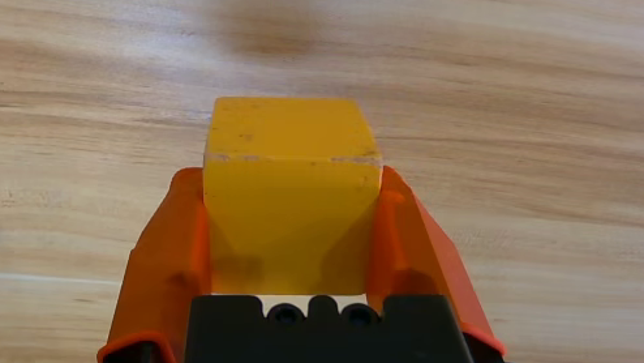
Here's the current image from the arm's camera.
Operator: What's the yellow cube's width in metres?
Robot: 0.041 m
Operator: i need the depth for the yellow cube
Report lengths in metres.
Robot: 0.120 m
